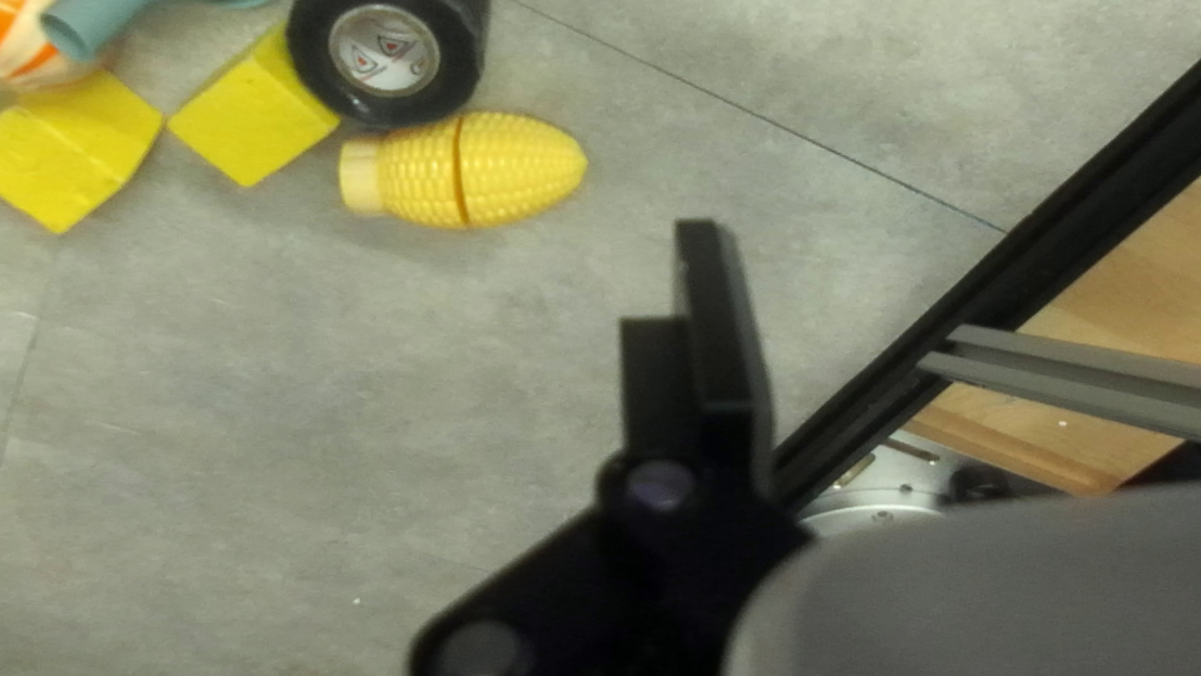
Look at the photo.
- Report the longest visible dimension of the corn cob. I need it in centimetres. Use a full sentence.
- The object referred to as the corn cob is roughly 7.9 centimetres long.
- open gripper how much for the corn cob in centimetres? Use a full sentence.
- The true width of the corn cob is 3.5 centimetres.
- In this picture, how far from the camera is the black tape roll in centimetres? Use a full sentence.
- The black tape roll is at a depth of 32.9 centimetres.
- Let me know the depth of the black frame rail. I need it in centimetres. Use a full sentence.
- The estimated depth of the black frame rail from the camera is 36.8 centimetres.
